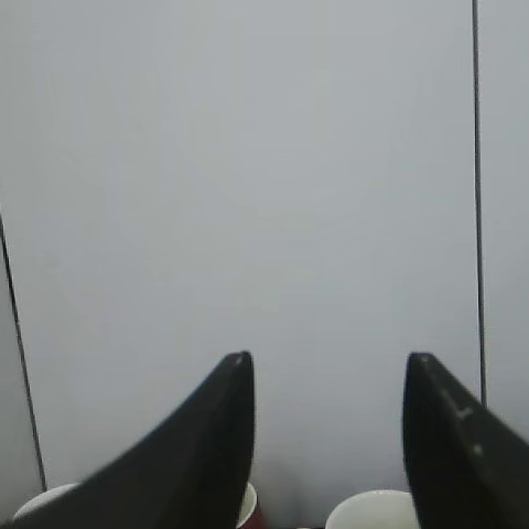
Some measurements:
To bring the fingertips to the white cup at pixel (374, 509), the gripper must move four centimetres to the right, twenty-four centimetres down and twenty centimetres forward.
